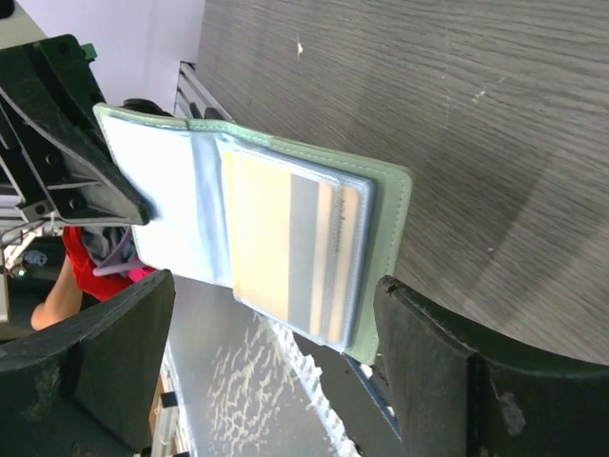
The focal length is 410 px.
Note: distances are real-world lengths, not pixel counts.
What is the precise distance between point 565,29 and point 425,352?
14.5cm

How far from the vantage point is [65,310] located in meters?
1.18

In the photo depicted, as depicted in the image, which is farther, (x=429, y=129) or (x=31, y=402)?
(x=429, y=129)

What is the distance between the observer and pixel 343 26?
290mm

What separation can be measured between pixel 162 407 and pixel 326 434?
1.718 feet

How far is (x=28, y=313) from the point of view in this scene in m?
1.23

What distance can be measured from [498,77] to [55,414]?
20.4 centimetres

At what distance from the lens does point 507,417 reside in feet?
0.21

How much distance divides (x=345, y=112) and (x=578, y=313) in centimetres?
18.6

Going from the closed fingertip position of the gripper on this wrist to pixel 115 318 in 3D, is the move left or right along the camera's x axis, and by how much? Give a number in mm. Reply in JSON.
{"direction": "left", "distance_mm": 34}

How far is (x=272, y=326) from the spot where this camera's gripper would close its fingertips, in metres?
0.24

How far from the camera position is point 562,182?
16.5 centimetres

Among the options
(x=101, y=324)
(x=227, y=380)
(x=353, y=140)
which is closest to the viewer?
(x=101, y=324)

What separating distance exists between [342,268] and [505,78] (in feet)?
0.37

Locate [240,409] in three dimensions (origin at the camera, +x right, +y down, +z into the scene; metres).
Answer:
(-0.071, 0.201, 0.448)

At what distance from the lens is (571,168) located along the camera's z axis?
0.534ft

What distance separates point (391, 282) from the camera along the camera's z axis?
13.5 cm

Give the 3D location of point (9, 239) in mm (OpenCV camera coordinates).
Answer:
(-528, 19, 698)

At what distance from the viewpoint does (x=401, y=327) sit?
0.385ft

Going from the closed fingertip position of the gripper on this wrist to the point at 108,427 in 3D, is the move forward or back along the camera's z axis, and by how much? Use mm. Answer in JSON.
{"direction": "back", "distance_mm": 59}

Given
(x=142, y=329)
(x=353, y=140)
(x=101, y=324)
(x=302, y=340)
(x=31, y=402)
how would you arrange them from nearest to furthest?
(x=31, y=402)
(x=101, y=324)
(x=142, y=329)
(x=353, y=140)
(x=302, y=340)

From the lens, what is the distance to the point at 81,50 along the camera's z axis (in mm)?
235

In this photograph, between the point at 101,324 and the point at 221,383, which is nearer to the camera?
the point at 101,324

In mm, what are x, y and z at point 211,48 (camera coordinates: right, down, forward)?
(-126, -243, 549)

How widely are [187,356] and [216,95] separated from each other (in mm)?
398

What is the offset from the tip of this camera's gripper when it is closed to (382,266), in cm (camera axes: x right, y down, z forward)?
(4.1, -0.6, 1.0)

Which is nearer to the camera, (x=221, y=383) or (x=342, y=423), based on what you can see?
(x=342, y=423)
